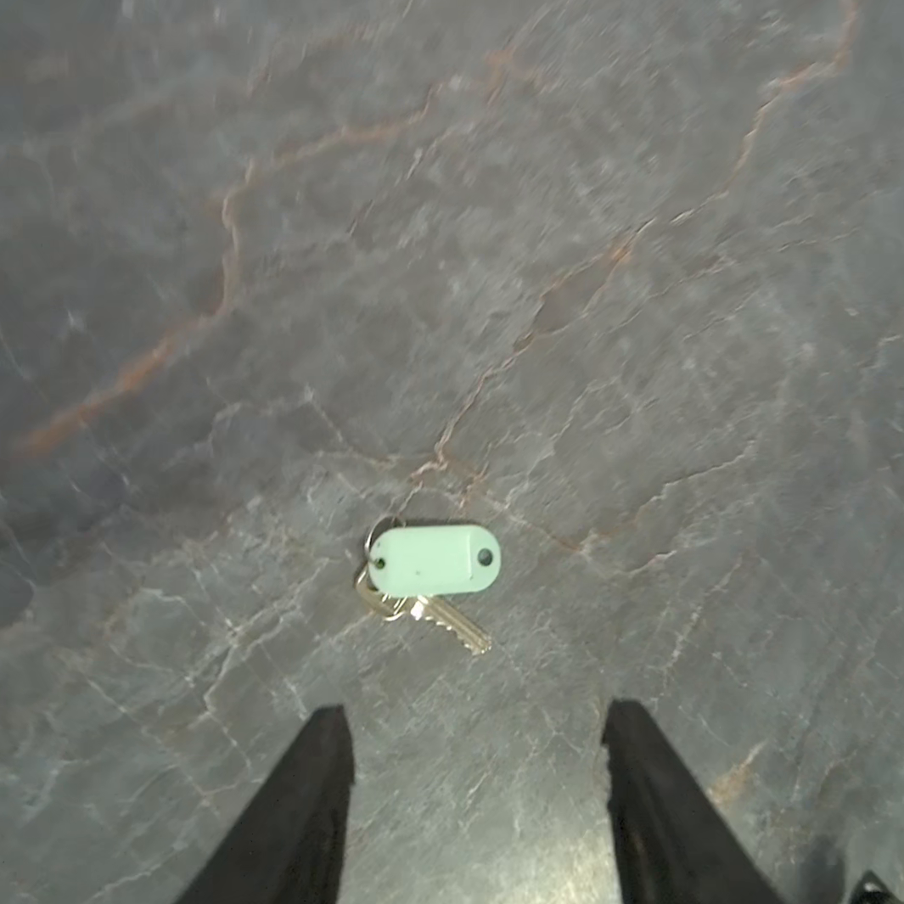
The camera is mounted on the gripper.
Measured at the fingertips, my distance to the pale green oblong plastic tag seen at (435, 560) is 4 in.
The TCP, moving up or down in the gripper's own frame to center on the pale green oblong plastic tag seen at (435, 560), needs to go 2 in down.
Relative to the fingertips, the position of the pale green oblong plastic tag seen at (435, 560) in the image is higher.
